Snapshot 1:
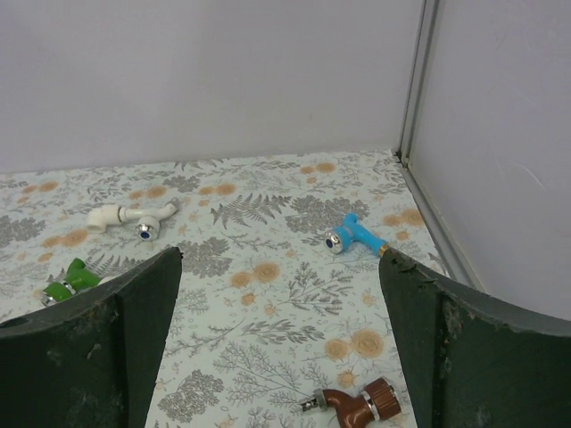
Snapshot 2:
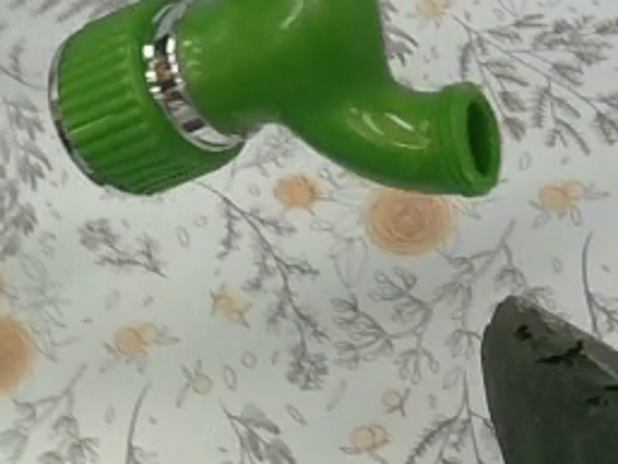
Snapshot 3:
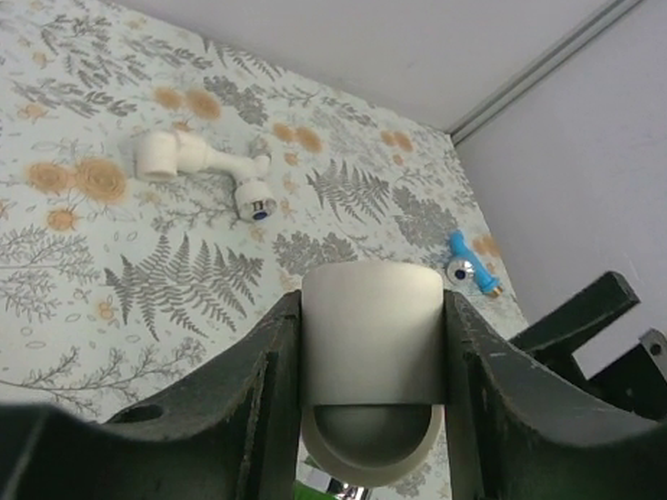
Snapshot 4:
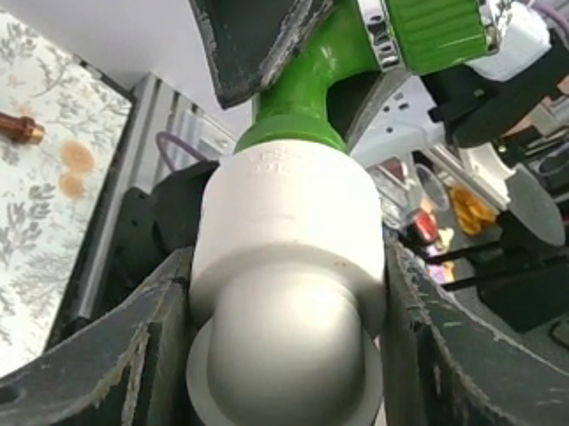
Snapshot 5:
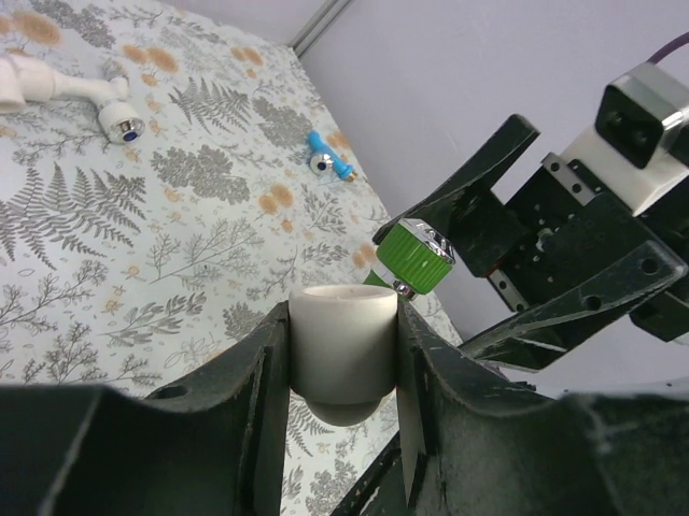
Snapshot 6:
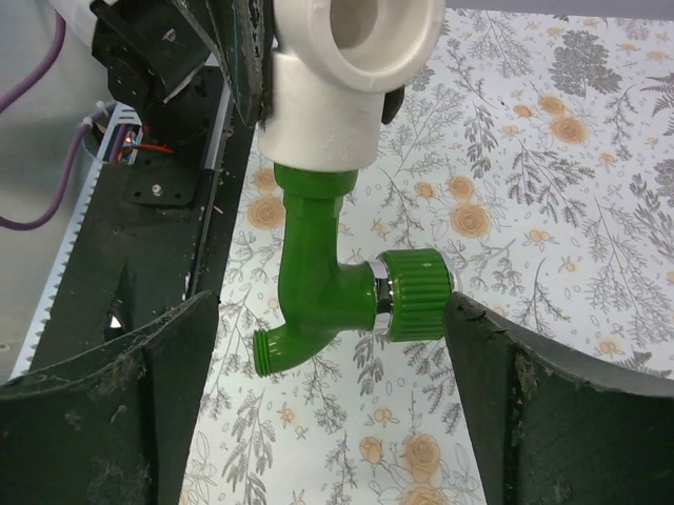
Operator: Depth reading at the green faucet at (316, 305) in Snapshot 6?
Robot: 0.159m
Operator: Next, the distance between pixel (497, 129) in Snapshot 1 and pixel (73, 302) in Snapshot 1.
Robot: 0.531m
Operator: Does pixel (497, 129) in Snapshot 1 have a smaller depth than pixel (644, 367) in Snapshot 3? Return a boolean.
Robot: false
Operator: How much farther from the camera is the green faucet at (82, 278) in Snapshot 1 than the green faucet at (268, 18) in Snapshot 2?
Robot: 0.358m
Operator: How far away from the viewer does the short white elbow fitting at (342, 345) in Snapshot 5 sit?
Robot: 0.121m
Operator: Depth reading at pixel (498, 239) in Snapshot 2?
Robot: 0.425m
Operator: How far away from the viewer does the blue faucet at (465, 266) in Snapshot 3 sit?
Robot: 0.753m
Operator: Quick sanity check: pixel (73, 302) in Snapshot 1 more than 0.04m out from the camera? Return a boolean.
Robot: true
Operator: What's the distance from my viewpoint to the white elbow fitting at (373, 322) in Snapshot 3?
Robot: 0.122m
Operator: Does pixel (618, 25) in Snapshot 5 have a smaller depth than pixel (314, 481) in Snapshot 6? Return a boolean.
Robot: false
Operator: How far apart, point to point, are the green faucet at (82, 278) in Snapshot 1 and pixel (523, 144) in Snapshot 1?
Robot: 0.629m
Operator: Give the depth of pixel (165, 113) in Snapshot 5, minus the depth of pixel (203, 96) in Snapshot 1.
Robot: -0.200m
